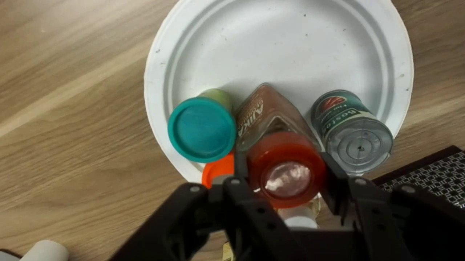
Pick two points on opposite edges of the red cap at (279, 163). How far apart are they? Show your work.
Real span ≈ 4.4 cm
Edges: (255, 143), (316, 194)
Apparent span = √((316 - 255)² + (194 - 143)²) = 80 px
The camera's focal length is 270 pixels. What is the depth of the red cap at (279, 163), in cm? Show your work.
Depth = focal length × real span / apparent span = 270 × 4.4 / 80 = 14.8 cm
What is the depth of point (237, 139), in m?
0.195
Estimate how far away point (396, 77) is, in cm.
20.8
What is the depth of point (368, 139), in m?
0.183
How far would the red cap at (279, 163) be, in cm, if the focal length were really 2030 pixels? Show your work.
Depth = focal length × real span / apparent span = 2030 × 4.4 / 80 = 111.7 cm
